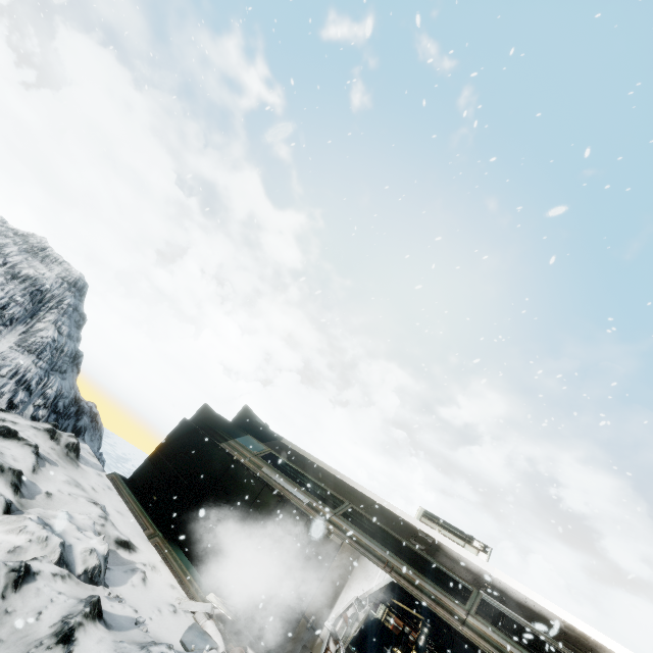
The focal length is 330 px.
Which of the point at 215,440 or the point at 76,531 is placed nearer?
the point at 76,531

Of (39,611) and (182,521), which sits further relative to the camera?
(182,521)

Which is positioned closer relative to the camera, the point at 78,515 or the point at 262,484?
the point at 78,515

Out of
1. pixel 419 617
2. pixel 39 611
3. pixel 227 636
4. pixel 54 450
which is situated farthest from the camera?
pixel 419 617

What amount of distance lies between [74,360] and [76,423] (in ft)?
8.38

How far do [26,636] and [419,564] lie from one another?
36.7ft

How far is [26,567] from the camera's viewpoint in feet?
15.3

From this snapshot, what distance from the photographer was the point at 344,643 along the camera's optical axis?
6793mm

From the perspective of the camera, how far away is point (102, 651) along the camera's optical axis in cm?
432

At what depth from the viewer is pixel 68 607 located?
4621mm

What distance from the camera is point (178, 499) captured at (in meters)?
10.4

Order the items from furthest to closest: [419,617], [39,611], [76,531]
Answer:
1. [419,617]
2. [76,531]
3. [39,611]

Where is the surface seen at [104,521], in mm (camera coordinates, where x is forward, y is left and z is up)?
(7695, 5230, -4605)

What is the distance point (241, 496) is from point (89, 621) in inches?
206

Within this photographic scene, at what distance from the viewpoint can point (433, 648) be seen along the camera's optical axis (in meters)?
11.2

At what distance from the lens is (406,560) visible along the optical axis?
12.4 m

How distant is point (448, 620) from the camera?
6453 mm

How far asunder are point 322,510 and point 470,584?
3.82m

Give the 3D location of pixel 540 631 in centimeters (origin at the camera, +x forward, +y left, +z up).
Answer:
(652, -427, -608)

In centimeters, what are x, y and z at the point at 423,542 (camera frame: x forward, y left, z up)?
(934, -279, -618)

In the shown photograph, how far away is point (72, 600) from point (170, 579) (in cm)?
353

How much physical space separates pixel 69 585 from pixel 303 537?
4.77 metres

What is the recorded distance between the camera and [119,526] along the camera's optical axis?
8359 mm
